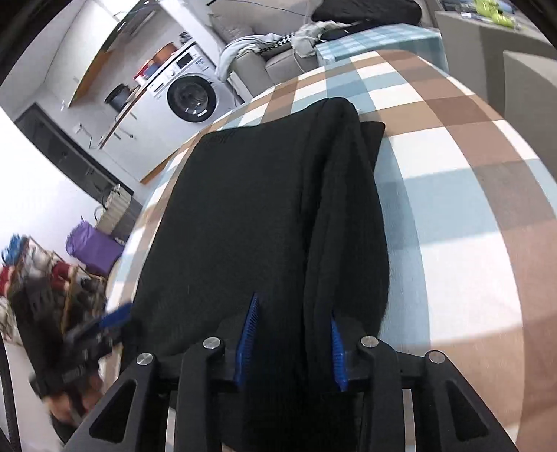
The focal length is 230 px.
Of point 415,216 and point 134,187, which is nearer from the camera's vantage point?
point 415,216

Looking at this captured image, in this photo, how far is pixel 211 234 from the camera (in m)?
0.216

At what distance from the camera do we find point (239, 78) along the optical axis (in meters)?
1.513

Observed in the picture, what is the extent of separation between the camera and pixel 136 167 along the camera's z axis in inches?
100.19

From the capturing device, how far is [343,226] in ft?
0.458

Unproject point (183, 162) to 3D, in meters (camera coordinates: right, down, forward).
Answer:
(-0.240, -0.162, 0.527)

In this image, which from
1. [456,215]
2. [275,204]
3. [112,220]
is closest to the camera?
[456,215]

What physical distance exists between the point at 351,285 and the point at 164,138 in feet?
8.739

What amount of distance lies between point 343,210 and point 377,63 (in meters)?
0.396

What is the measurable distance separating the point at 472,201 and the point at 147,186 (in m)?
3.366

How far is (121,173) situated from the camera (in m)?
2.518

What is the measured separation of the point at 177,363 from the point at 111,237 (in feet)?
5.987

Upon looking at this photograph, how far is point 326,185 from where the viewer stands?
6.56 inches

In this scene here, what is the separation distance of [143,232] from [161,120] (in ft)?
7.090

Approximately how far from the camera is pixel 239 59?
1310 mm

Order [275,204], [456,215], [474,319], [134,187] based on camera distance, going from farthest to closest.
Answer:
1. [134,187]
2. [275,204]
3. [456,215]
4. [474,319]

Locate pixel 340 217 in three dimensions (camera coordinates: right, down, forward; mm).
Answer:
(40, -6, 143)

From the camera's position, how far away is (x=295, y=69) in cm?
135.0

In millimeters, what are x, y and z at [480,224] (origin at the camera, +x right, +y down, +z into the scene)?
(143, -5, 114)

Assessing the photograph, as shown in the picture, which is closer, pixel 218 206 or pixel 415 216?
pixel 415 216

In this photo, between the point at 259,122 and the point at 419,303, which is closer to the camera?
the point at 419,303

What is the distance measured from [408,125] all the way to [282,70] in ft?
5.115

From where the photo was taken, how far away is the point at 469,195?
12.9cm
